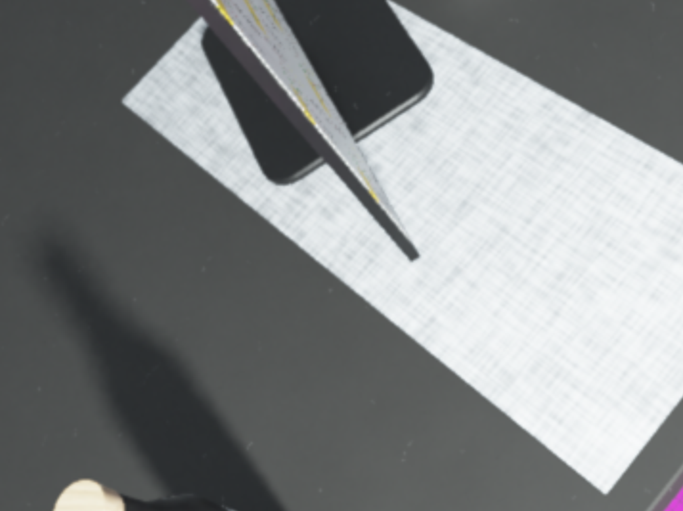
Q: What's nearer the camera in this picture, the surface at column 641, row 31 or the surface at column 230, row 46? Answer in a sentence.
A: In the depth comparison of the surface at column 641, row 31 and the surface at column 230, row 46, the closer one is the surface at column 230, row 46.
Q: What's nearer the camera in this picture, the surface at column 341, row 44 or the surface at column 0, row 113? Answer in a sentence.
A: In the depth comparison of the surface at column 341, row 44 and the surface at column 0, row 113, the closer one is the surface at column 341, row 44.
Q: How far does the surface at column 0, row 113 sit from the surface at column 152, row 234 (centimeters)? No need to be exact. Answer in a sentence.
A: The straight-line distance between the surface at column 152, row 234 and the surface at column 0, row 113 is 27 centimeters.
Q: How far do you reckon the surface at column 230, row 46 is from the surface at column 341, row 44 (centimeters)? No need to be exact. Answer in a sentence.
A: The actual distance between the surface at column 230, row 46 and the surface at column 341, row 44 is close to 42 centimeters.
Q: depth of the surface at column 211, row 54
[centimeters] No need to be exact. Answer in a sentence.
A: In camera coordinates, the surface at column 211, row 54 has a depth of 99 centimeters.
Q: Give me the depth of the surface at column 152, row 234. [centimeters] No need to be exact. Answer in a sentence.
A: From where the picture was taken, the surface at column 152, row 234 is about 94 centimeters away.
Q: How far away does the surface at column 282, row 2 sit from the point where this was shot (centimeters)? No need to be exact. Answer in a sentence.
A: The surface at column 282, row 2 appears at a camera distance of 98 centimeters.
